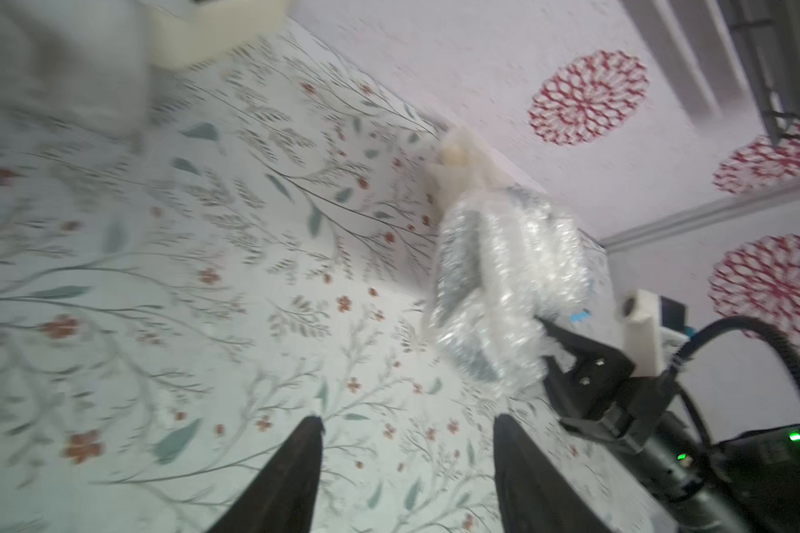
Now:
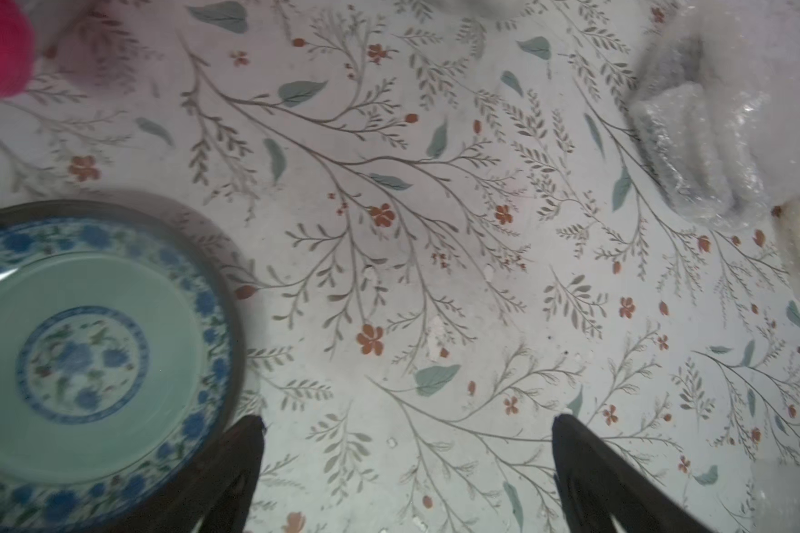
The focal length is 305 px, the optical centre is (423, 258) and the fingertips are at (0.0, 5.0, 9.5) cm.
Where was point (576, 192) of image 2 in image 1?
[276, 236]
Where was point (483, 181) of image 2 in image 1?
[178, 257]
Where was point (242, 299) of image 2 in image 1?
out of view
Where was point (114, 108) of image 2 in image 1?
out of view
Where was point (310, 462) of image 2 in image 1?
out of view
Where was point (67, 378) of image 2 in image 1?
out of view
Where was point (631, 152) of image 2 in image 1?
[316, 193]
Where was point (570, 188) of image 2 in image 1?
[269, 235]
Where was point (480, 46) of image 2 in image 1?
[138, 142]
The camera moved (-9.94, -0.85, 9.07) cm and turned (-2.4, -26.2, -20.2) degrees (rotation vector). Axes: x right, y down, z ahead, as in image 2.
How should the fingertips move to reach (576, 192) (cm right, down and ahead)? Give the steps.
Same point in image 1: (276, 236)
Lens distortion: small
Corrected for the turn = (276, 236) rotated by (2.4, 26.2, 20.2) degrees = (439, 204)
Disparity in x = 439 - 576 = -137 px
Pixels from centre = 439 - 423 = 16 px
Depth = (focal length · move right - pixels from centre · move ahead) / disparity = (305 · (-9.94) - 16 · 9.07) / (-137) = (-3031.7 - 145.12) / (-137) = -3176.82 / (-137) = 23.2 cm
Right of the camera ≈ 11.7 cm
Down from the camera ≈ -4.7 cm
From the fingertips = (right, down, depth) - fingertips = (11.7, -4.7, 23.2) - (0.0, 5.0, 9.5) = (11.7, -9.7, 13.7) cm
Between the fingers? no
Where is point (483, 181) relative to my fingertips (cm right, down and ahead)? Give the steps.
Same point in image 1: (178, 257)
Lens distortion: small
Corrected for the turn = (178, 257) rotated by (2.4, 26.2, 20.2) degrees = (366, 199)
Disparity in x = 366 - 483 = -117 px
Pixels from centre = 366 - 423 = -57 px
Depth = (focal length · move right - pixels from centre · move ahead) / disparity = (305 · (-9.94) - (-57) · 9.07) / (-117) = (-3031.7 - (-516.99)) / (-117) = -2514.71 / (-117) = 21.5 cm
Right of the camera ≈ 4.3 cm
Down from the camera ≈ -5.1 cm
From the fingertips = (right, down, depth) - fingertips = (4.3, -5.1, 21.5) - (0.0, 5.0, 9.5) = (4.3, -10.1, 12.0) cm
Between the fingers? no
